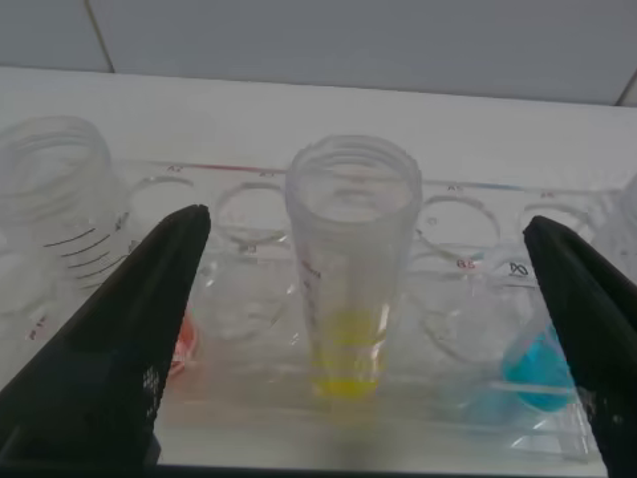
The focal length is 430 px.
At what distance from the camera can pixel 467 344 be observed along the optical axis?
189mm

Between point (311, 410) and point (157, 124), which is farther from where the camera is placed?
point (157, 124)

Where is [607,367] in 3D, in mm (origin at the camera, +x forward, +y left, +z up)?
(83, -57, -25)

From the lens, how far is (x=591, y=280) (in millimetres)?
92

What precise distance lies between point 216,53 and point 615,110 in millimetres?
306

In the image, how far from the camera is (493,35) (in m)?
0.296

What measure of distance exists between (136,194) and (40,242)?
0.182m

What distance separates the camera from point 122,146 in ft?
0.986

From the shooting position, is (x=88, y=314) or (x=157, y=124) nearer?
(x=88, y=314)

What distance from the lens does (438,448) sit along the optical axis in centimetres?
17.2

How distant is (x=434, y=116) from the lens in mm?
316

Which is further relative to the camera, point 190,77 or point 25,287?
point 190,77

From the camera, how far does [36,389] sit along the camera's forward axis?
0.223 ft

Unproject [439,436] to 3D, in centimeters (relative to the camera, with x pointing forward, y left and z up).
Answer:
(17.5, -5.0, -8.2)

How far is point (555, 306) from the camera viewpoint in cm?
10.4

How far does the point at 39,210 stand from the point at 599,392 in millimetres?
127

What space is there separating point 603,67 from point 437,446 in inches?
11.53

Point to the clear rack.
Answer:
[252,213]
